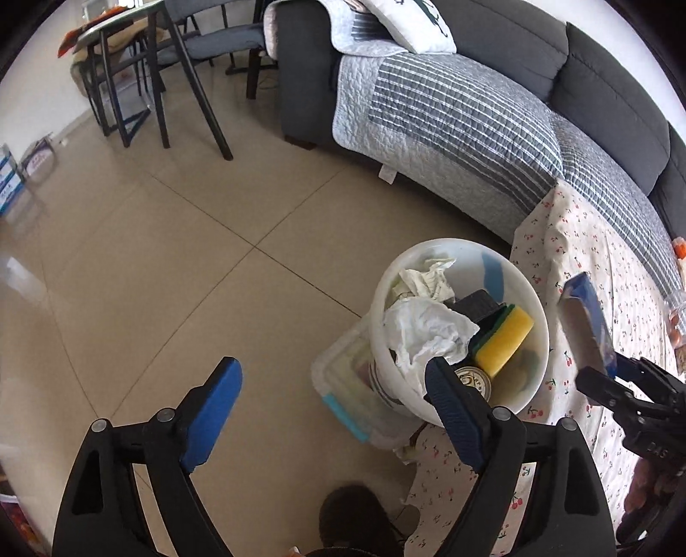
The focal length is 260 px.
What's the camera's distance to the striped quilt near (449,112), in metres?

Around 0.408m

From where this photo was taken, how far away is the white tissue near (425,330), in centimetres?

Around 19.4cm

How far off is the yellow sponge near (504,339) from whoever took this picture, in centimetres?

Around 18.4cm

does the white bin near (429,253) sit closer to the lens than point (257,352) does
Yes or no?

Yes

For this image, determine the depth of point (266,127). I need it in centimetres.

Around 83.6cm

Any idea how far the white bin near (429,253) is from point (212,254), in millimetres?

Around 500mm

